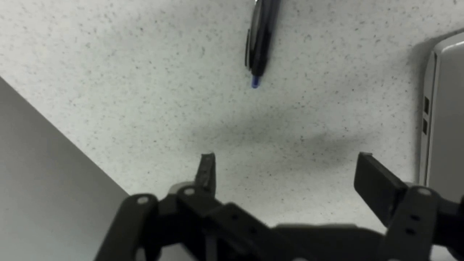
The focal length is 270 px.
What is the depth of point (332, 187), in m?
0.255
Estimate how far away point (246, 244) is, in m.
0.080
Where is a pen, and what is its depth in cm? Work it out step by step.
Position in the image: (260, 31)
Opposite edges: (246, 39), (270, 45)
Size in the image = sqrt((270 - 246)^2 + (45 - 39)^2) = 25 px
True size: about 1.5 cm
Depth = focal length * true size / size in the image = 270 * 1.5 / 25 = 16.2 cm
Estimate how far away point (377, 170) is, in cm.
13.6
